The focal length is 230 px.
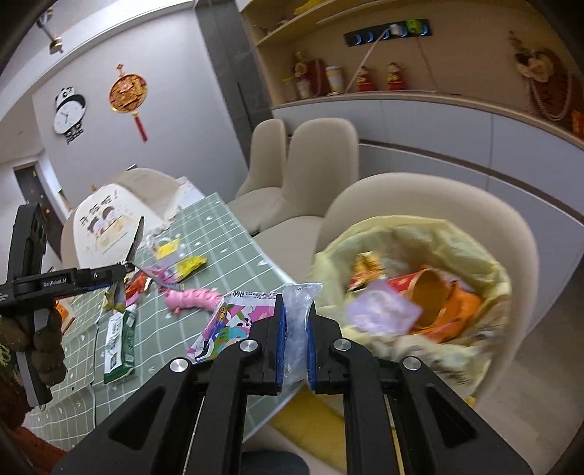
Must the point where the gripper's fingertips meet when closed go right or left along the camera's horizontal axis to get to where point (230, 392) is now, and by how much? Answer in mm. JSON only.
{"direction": "left", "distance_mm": 20}

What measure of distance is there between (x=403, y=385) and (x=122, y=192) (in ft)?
2.80

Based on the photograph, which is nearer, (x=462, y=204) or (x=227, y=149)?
(x=462, y=204)

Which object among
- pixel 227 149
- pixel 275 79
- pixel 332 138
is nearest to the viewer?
pixel 332 138

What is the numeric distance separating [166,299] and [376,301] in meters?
0.33

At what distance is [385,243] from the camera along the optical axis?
0.970 ft

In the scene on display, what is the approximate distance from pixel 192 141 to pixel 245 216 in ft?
3.86

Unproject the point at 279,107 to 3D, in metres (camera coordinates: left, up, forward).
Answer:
(0.082, 0.847, 1.199)

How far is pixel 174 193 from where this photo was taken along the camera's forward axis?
877mm

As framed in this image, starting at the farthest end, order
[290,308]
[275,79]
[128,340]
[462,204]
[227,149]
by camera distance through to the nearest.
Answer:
[227,149] → [275,79] → [128,340] → [462,204] → [290,308]

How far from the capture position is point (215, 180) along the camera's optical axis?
6.964 ft

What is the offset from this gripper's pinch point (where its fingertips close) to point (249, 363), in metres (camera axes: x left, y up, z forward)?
(0.017, -0.005, -0.058)

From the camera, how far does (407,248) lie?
288mm

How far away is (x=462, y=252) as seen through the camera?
0.22 metres

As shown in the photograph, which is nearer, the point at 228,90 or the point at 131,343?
the point at 131,343

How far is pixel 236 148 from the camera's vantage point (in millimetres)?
2081

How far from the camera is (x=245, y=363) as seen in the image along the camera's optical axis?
0.07 metres

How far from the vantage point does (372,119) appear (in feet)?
2.46

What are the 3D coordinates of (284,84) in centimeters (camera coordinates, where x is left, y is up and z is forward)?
(5.2, 101.3, 116.5)

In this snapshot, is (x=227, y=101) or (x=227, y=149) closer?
(x=227, y=101)

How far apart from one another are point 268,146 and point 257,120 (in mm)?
435

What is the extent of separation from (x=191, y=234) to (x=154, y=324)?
282 mm

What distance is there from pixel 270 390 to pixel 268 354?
14 mm

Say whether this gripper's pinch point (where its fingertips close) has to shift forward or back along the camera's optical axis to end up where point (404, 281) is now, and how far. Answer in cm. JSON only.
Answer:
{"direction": "forward", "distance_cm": 10.4}

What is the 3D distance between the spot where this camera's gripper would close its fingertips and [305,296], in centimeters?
1.7

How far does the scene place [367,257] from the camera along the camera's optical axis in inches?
11.07

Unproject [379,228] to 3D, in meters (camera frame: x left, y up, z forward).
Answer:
(-0.117, 0.023, 0.293)
